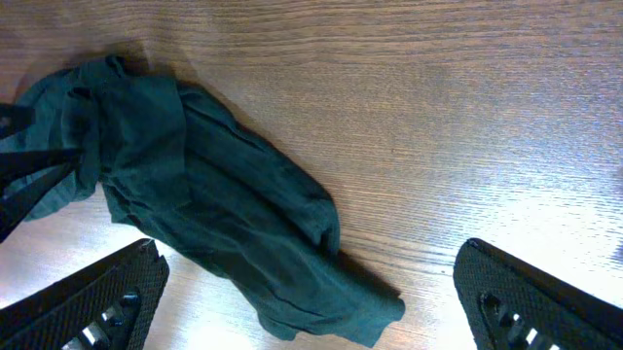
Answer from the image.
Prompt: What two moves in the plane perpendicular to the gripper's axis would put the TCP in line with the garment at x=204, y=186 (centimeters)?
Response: 10cm left / 6cm down.

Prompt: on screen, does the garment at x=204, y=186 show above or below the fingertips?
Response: Above.

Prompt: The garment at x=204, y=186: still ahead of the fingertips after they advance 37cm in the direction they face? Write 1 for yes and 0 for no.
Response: 0

